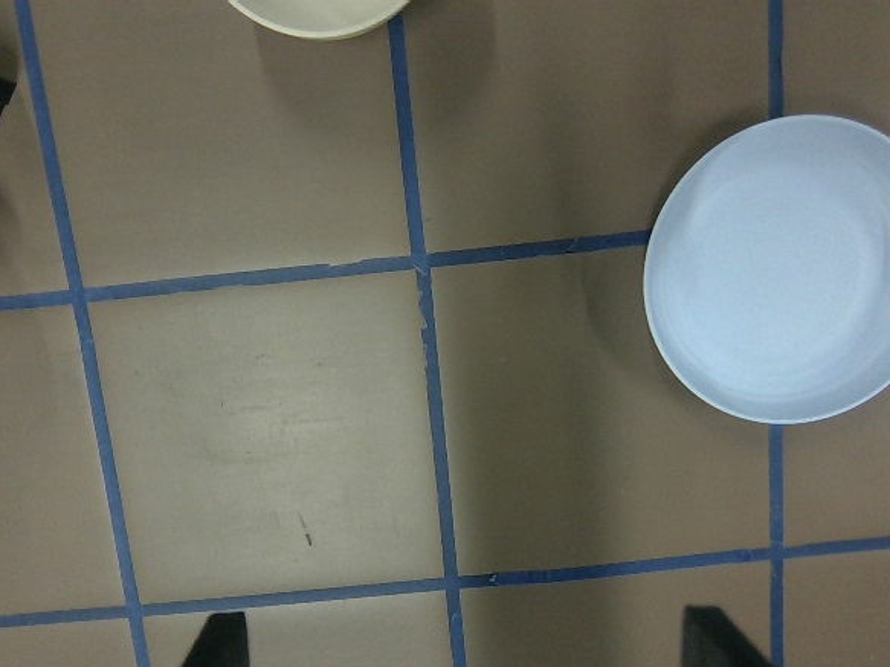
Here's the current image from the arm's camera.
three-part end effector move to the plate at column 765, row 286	Right: 0.231 meters, up: 0.077 meters, forward: 0.336 meters.
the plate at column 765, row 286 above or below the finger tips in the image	Above.
